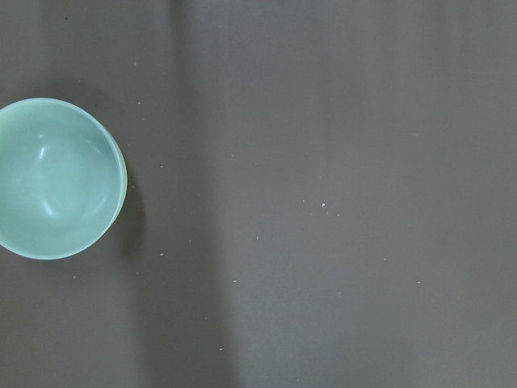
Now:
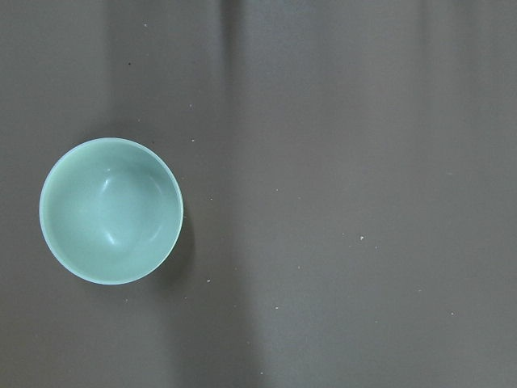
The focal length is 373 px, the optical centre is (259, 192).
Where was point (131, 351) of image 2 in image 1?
[81, 331]
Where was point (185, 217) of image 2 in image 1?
[132, 186]
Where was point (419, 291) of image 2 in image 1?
[384, 259]
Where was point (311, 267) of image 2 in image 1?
[270, 238]
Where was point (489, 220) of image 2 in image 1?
[457, 183]
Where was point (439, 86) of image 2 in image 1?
[405, 39]
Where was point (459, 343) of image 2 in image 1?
[425, 313]
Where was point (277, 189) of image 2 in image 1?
[232, 154]
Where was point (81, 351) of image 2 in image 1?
[27, 332]
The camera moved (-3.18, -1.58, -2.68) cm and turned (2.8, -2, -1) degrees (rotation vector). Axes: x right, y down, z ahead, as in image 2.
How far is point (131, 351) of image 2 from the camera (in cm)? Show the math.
In image 1: (81, 331)
Lens distortion: small
With the camera's turn undone = (81, 331) rotated by (-2.8, 2, 1) degrees = (91, 347)
Parallax in x = 91 − 131 = -40 px
Pixels from centre = 91 − 259 = -168 px
Depth = (focal length × move right − pixels from centre × move ahead) ÷ parallax = (373 × (-3.18) − (-168) × (-2.68)) ÷ (-40) = (-1186.14 − 450.24) ÷ (-40) = -1636.38 ÷ (-40) = 40.9 cm
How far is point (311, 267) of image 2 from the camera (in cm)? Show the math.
In image 1: (270, 238)
Lens distortion: small
With the camera's turn undone = (270, 238) rotated by (-2.8, 2, 1) degrees = (282, 257)
Parallax in x = 282 − 311 = -29 px
Pixels from centre = 282 − 259 = 23 px
Depth = (focal length × move right − pixels from centre × move ahead) ÷ parallax = (373 × (-3.18) − 23 × (-2.68)) ÷ (-29) = (-1186.14 − (-61.64)) ÷ (-29) = -1124.5 ÷ (-29) = 38.8 cm
